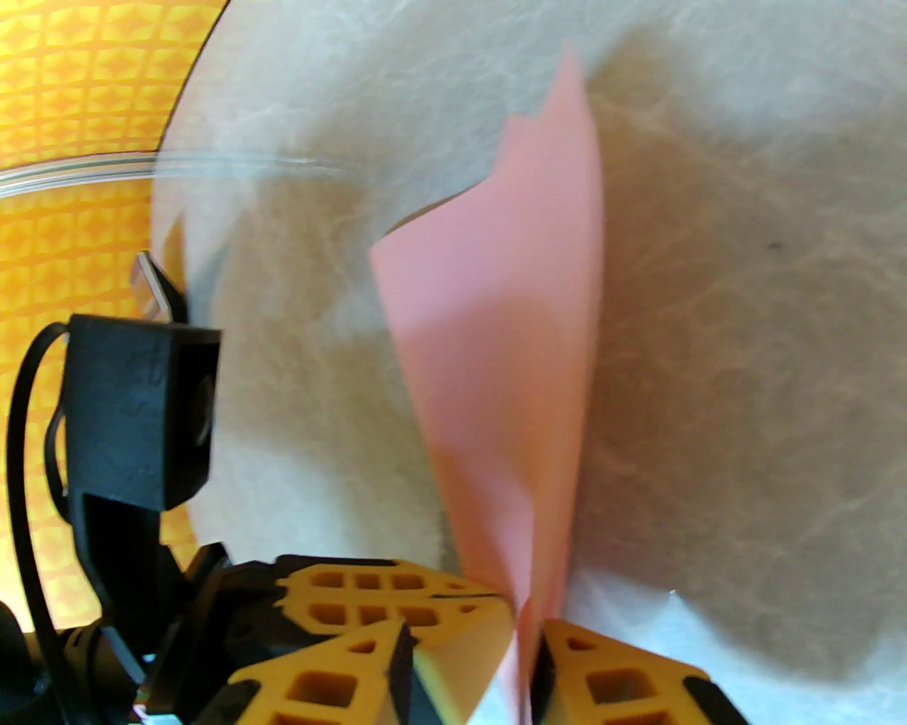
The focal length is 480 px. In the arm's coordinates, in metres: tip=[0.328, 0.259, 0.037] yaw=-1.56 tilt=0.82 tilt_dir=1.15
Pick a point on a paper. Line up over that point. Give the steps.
Paper: at (489, 285)
Spot straight below the gripper: (561, 567)
Offset right in the image: about -0.023 m
Offset up in the image: about 0.070 m
Image right, in the arm's axes = (cos(yaw), sin(yaw)) = (cos(-1.56), sin(-1.56)) = (0.011, -1.000)
Image up, in the arm's axes = (-sin(yaw), cos(yaw)) = (1.000, 0.011)
Move = offset right * image right + offset up * image up = -0.023 * (0.011, -1.000) + 0.070 * (1.000, 0.011) = (0.070, 0.024) m
New position = tip + move = (0.328, 0.259) + (0.070, 0.024) = (0.398, 0.283) m
Length of the move = sqrt(0.070^2 + 0.024^2) = 0.074 m
Lined up to begin with (within 0.02 m)? 0.074 >= 0.02, so no
